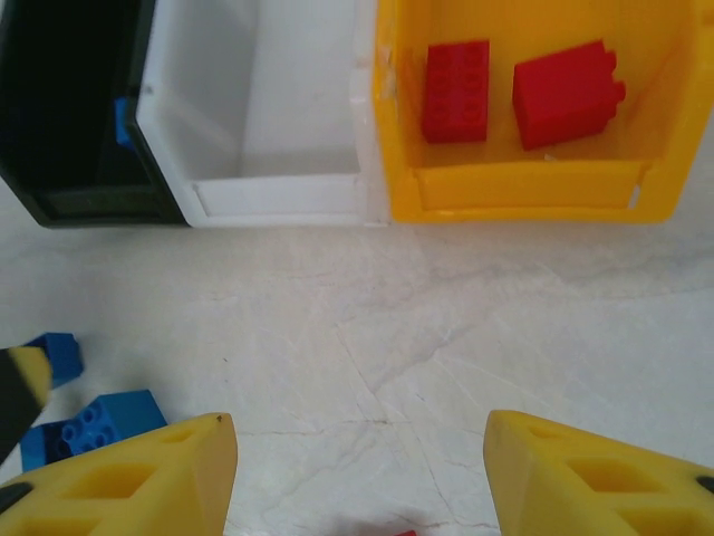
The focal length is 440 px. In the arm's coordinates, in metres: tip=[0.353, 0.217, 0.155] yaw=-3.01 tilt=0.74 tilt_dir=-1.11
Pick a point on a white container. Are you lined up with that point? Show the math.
White container: pixel (257, 112)
Where the gripper would land if lowered straight down: (436, 397)
Offset right in the image ≈ -0.105 m
Offset up in the image ≈ 0.180 m
Image right, in the arm's axes = (cos(yaw), sin(yaw)) = (cos(-3.01), sin(-3.01)) = (-0.991, -0.131)
Image up, in the arm's axes = (-sin(yaw), cos(yaw)) = (0.131, -0.991)
Move = offset right · image right + offset up · image up = -0.105 · (-0.991, -0.131) + 0.180 · (0.131, -0.991) = (0.128, -0.165) m
Goal = tip + move = (0.353, 0.217) + (0.128, -0.165) = (0.481, 0.052) m
Length of the move = √(0.128² + (-0.165)²) = 0.209 m
Lined up (within 0.02 m)? 0.209 ≥ 0.02, so no
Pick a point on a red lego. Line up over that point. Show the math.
Red lego: pixel (566, 92)
Where the gripper would land if lowered straight down: (436, 397)
Offset right in the image ≈ 0.071 m
Offset up in the image ≈ 0.136 m
Image right, in the arm's axes = (cos(yaw), sin(yaw)) = (cos(-3.01), sin(-3.01)) = (-0.991, -0.131)
Image up, in the arm's axes = (-sin(yaw), cos(yaw)) = (0.131, -0.991)
Move = offset right · image right + offset up · image up = 0.071 · (-0.991, -0.131) + 0.136 · (0.131, -0.991) = (-0.053, -0.144) m
Goal = tip + move = (0.353, 0.217) + (-0.053, -0.144) = (0.300, 0.073) m
Length of the move = √((-0.053)² + (-0.144)²) = 0.153 m
Already lined up (within 0.02 m)? 0.153 ≥ 0.02, so no
